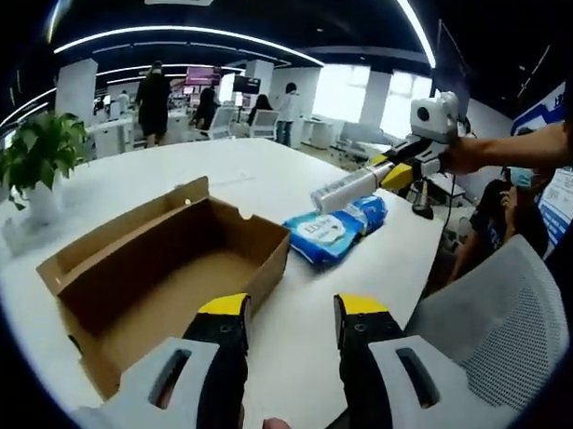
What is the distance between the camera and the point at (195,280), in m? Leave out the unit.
0.261
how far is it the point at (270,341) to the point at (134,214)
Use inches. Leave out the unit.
13.3
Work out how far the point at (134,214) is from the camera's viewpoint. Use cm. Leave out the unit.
30.9
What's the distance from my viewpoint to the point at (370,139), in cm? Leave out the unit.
418.9
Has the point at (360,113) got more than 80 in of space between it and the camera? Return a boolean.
true
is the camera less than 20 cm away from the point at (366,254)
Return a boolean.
false
